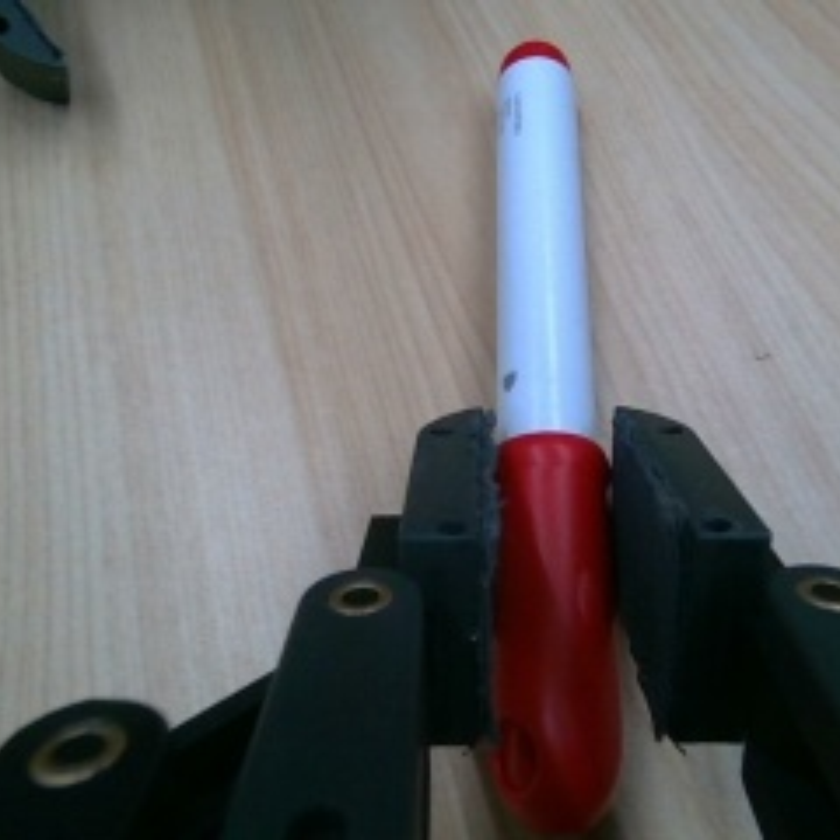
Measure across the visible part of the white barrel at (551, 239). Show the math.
True size ≈ 1.3 cm
Edge pixels: (498, 239), (582, 239)
Size in the image = 582 - 498 = 84 px
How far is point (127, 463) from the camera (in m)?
0.118
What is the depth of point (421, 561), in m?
0.068
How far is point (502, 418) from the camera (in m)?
0.098
